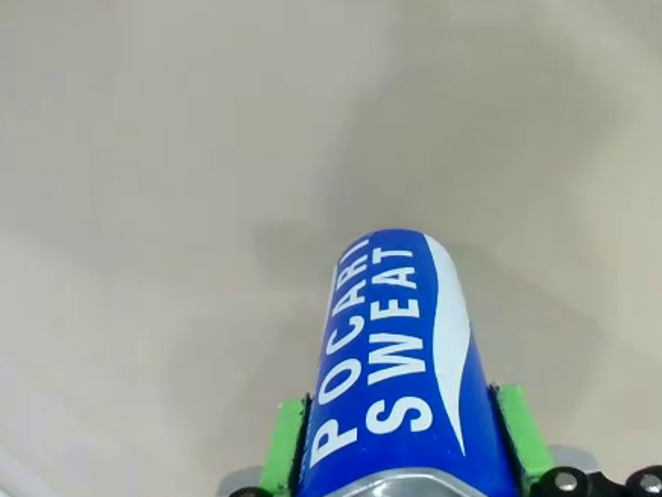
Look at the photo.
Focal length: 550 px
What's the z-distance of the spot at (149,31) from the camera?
9.0 inches
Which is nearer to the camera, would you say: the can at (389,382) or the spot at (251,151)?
the can at (389,382)
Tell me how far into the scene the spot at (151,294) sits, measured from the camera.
10.5 inches
